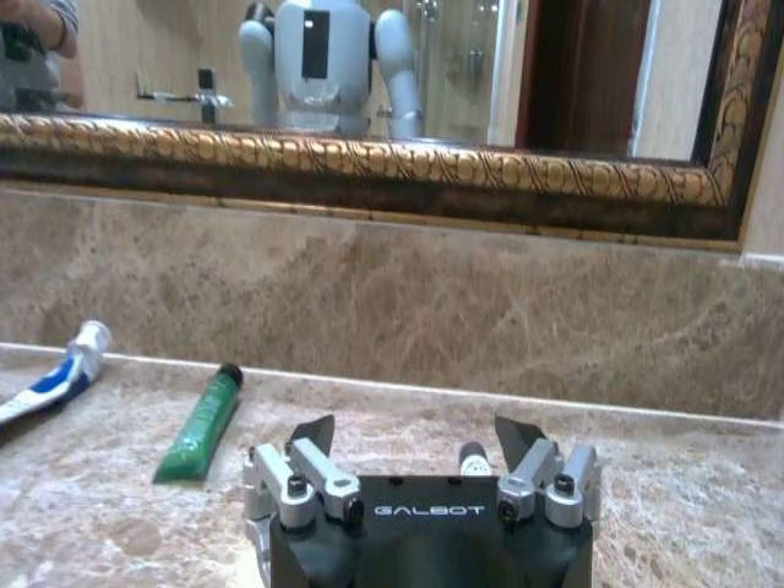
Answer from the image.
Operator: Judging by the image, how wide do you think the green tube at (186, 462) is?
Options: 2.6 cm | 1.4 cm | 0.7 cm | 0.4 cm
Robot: 2.6 cm
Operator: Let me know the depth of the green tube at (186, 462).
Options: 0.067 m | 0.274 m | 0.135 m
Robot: 0.274 m
